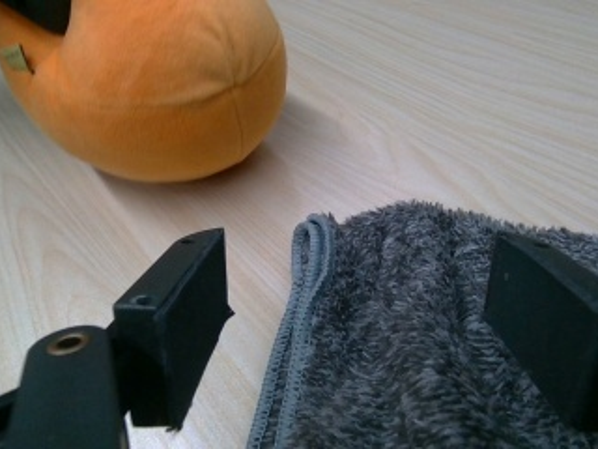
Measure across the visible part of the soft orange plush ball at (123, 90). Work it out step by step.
Physical span ≈ 12.5 cm
Endpoints: (14, 90), (283, 90)
Apparent span = 283 - 14 = 269 px
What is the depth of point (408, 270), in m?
0.147
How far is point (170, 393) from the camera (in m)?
0.068
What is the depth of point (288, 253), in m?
0.191
